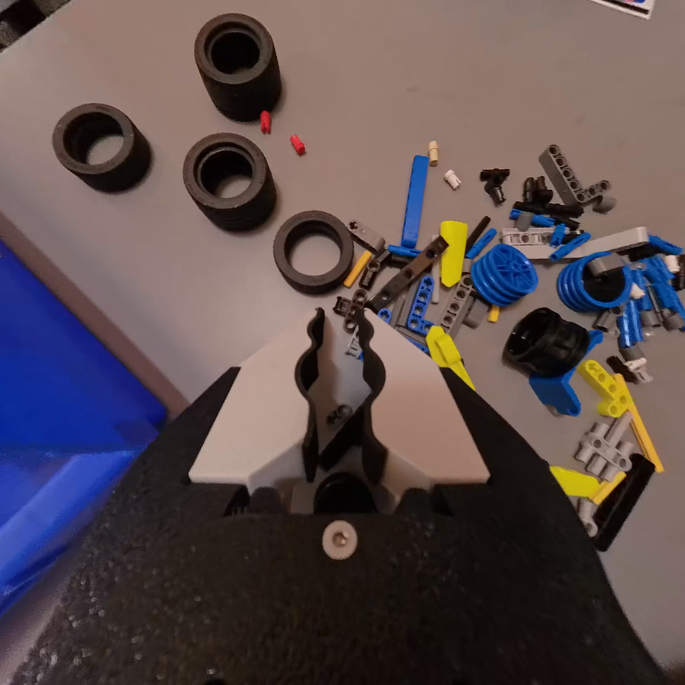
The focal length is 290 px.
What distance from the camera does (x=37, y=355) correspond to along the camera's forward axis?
0.101 m

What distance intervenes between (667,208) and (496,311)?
130mm

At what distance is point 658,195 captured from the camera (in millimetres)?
176

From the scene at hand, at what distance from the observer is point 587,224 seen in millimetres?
173

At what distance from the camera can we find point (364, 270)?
16.1 centimetres

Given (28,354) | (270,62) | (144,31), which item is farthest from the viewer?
(144,31)

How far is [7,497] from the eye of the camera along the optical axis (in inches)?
5.72

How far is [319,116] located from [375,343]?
155 mm

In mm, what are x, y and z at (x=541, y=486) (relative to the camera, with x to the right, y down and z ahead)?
(43, 31, 62)

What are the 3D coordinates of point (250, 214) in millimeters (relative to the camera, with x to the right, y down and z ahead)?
(-49, -68, 153)

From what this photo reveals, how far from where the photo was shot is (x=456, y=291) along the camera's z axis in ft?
0.518

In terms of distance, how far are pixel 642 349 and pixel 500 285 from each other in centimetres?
10.2

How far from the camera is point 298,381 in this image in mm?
91

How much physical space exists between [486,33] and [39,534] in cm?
33.8

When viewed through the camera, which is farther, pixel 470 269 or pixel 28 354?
pixel 470 269

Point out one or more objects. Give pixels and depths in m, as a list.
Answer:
- blue bin [55, 370]: 0.102 m

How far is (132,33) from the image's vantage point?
0.573 feet

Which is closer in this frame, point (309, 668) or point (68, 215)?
point (309, 668)
